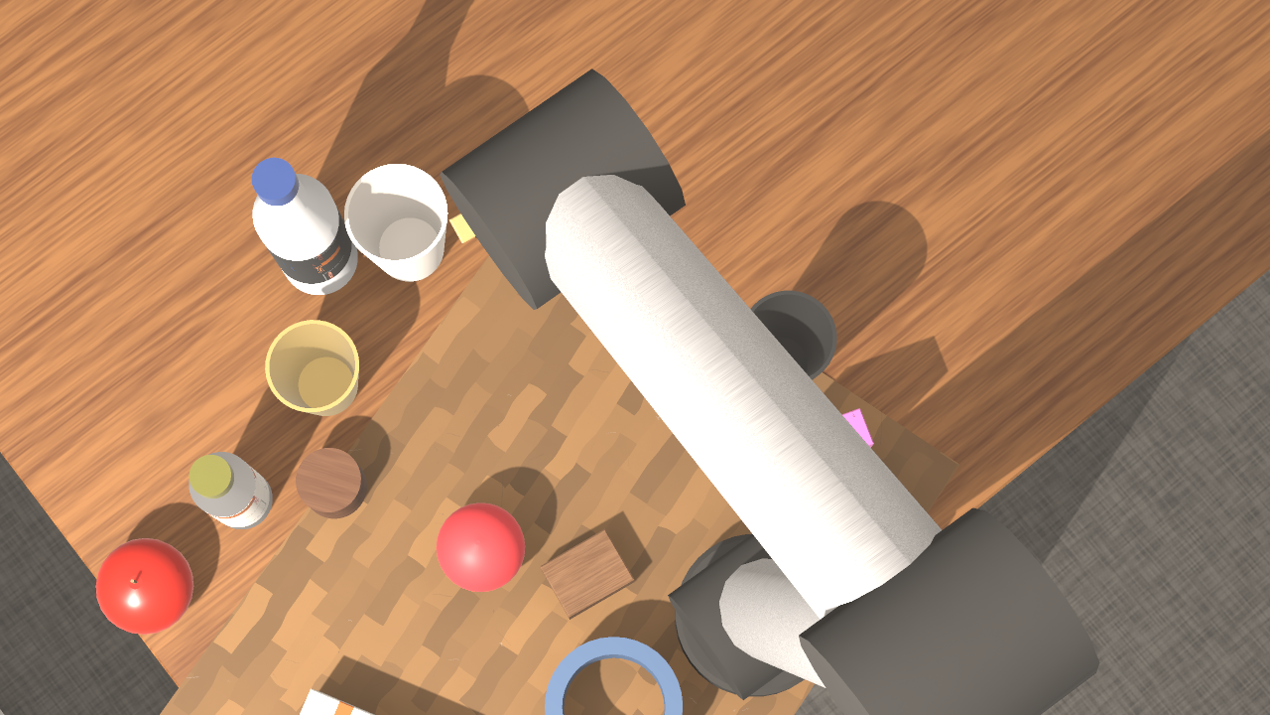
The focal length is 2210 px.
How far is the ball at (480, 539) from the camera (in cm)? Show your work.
Real size ~ 6.5 cm
Opposite edges: (480, 502), (480, 591)
Apparent size = 591 - 502 = 89 px
Depth = focal length * real size / apparent size = 2210 * 6.5 / 89 = 161.4 cm
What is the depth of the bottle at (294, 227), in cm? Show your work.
Real size ~ 5.8 cm
Opposite edges: (264, 243), (336, 207)
Apparent size = sqrt((336 - 264)**2 + (243 - 207)**2) = 80 px
Depth = focal length * real size / apparent size = 2210 * 5.8 / 80 = 160.2 cm
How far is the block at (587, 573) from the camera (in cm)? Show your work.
Real size ~ 5.6 cm
Opposite edges: (555, 592), (619, 555)
Apparent size = sqrt((619 - 555)**2 + (592 - 555)**2) = 74 px
Depth = focal length * real size / apparent size = 2210 * 5.6 / 74 = 167.2 cm
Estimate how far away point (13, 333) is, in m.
1.727
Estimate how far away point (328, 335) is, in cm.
166.7
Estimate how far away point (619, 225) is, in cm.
113.8
